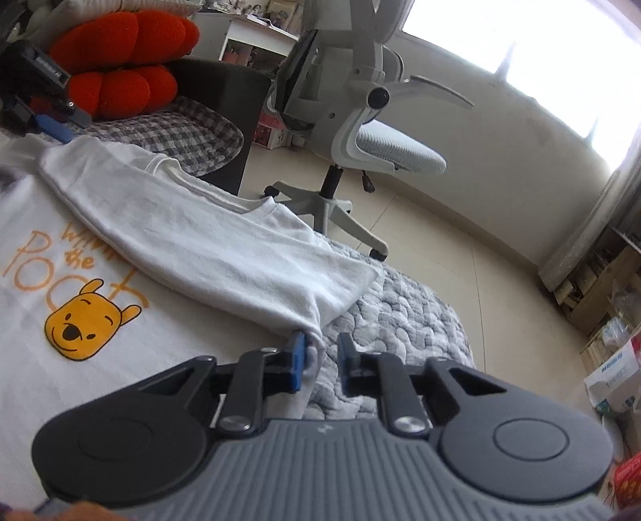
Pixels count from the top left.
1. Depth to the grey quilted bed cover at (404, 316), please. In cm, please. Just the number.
25.1
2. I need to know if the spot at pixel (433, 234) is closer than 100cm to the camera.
No.
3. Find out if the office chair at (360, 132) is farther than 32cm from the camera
Yes.
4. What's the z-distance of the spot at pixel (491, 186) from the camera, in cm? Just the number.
175.8
